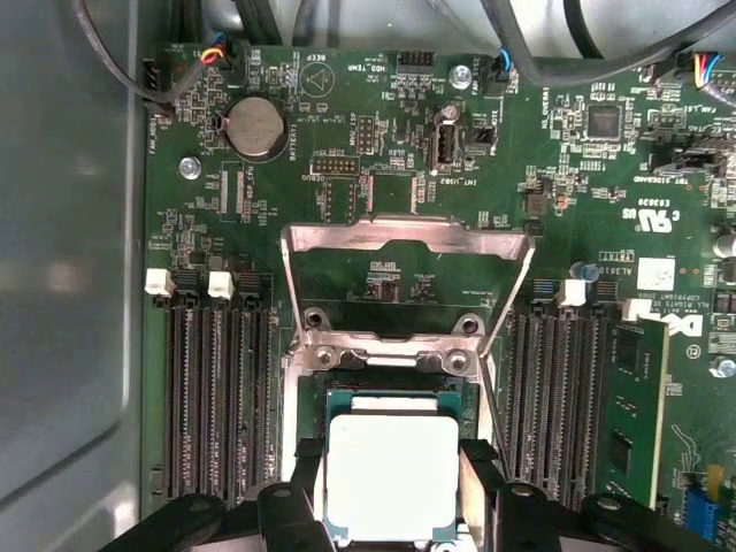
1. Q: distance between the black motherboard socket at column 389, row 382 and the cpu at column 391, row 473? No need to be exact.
3 cm
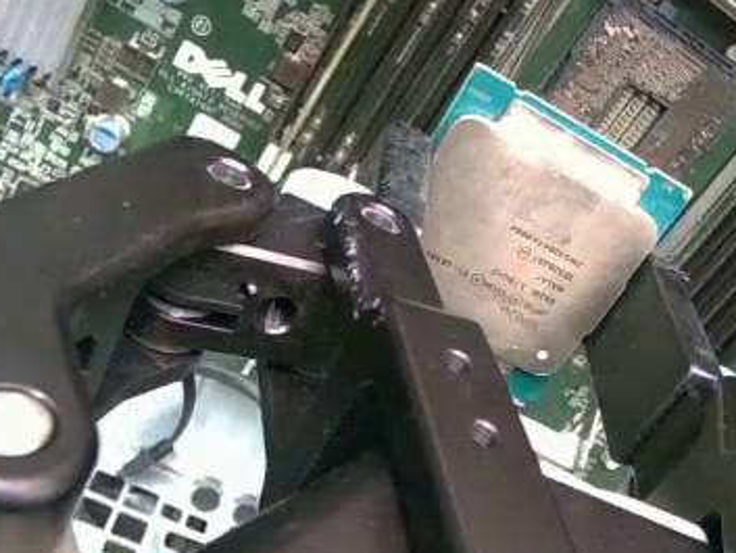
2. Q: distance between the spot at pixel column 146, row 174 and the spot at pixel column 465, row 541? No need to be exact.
6 cm
